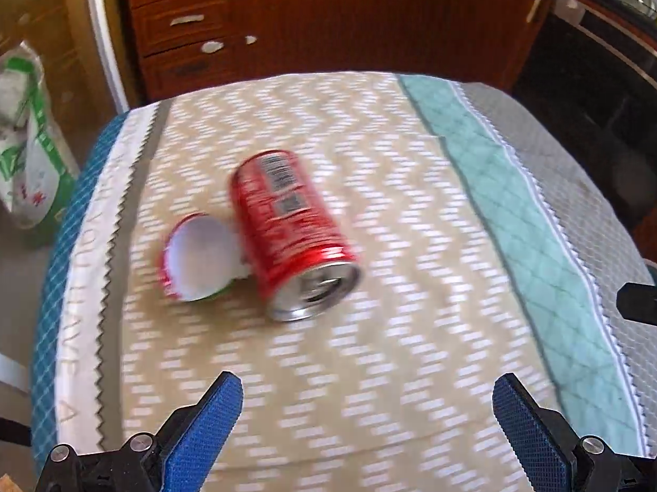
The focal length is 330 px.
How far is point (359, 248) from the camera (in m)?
0.22
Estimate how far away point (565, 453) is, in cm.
6.3
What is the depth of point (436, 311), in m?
0.21
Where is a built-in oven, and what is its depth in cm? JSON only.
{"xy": [608, 133], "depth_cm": 58.6}
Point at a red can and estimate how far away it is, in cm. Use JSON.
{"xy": [305, 266], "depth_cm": 14.9}
